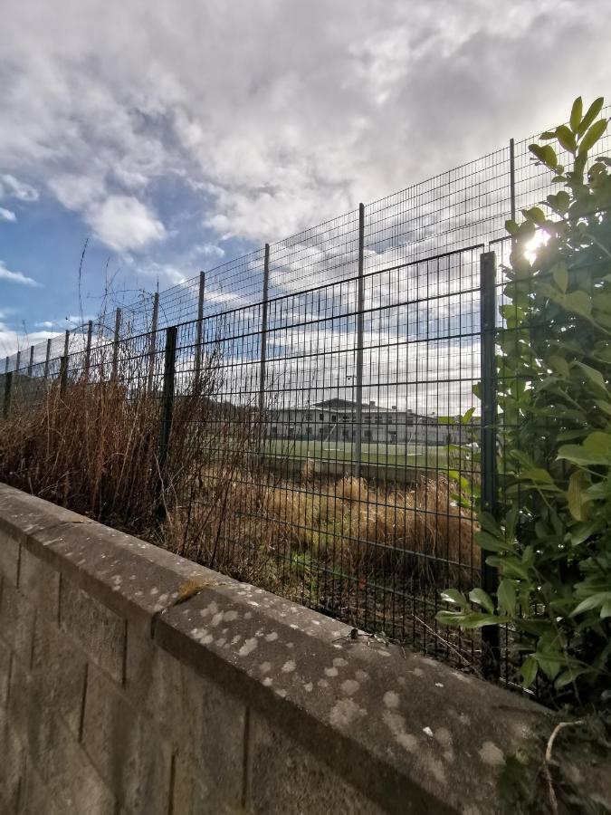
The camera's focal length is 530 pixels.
[request] How wide is the metal fence post located at x=491, y=444 where the fingers would close on it, in centimeters? Reply in plain English.
[reply] From the image, the width of the metal fence post located at x=491, y=444 is estimated at 5 centimeters.
[request] Estimate the physical length of the metal fence post located at x=491, y=444 from the picture. I need it in centimeters. Reply in plain English.
[reply] The maximum extent of the metal fence post located at x=491, y=444 is roughly 190 centimeters.
